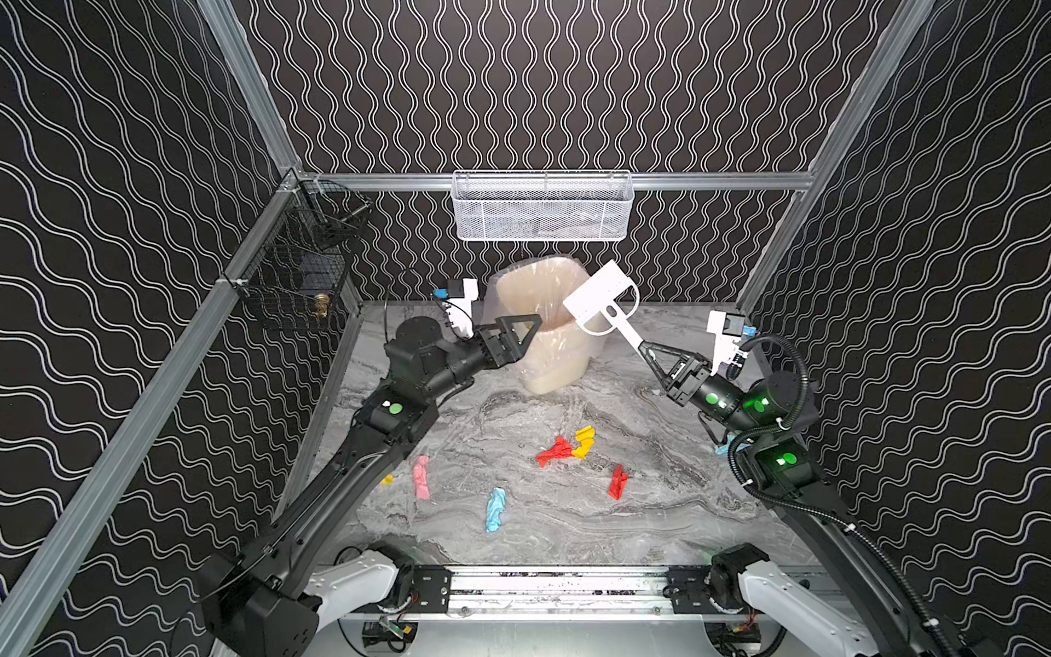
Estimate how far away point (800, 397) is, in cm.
45.1
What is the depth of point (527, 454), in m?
0.933
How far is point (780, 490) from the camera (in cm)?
50.4
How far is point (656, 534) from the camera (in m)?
0.827
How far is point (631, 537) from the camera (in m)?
0.825
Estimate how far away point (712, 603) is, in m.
0.743
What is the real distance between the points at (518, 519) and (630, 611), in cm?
26.3
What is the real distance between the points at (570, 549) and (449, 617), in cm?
25.2
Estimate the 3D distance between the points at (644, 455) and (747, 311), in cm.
63.5
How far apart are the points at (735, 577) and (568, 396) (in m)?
0.509
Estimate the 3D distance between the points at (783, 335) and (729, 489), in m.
0.462
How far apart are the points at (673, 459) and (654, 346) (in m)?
0.424
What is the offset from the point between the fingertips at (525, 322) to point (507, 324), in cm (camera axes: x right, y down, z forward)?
-2.5, 0.8, -9.1
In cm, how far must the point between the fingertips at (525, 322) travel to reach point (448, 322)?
13.2
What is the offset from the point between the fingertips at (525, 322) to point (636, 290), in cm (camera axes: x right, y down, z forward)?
17.1, -4.8, -3.7
